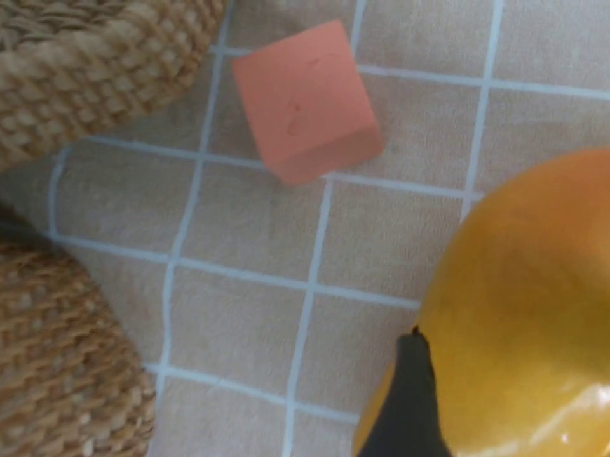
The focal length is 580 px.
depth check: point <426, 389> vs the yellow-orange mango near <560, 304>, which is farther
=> yellow-orange mango near <560, 304>
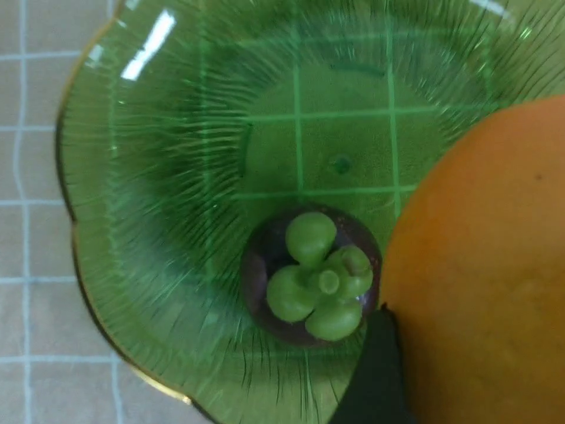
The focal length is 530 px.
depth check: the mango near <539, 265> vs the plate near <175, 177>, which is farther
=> plate
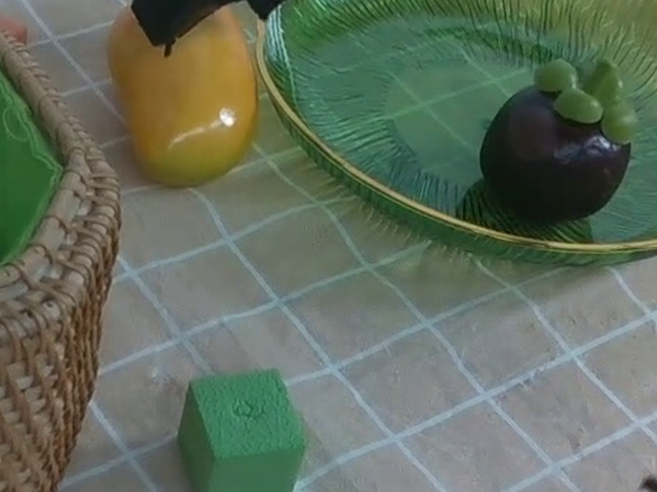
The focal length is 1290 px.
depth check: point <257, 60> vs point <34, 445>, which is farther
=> point <257, 60>
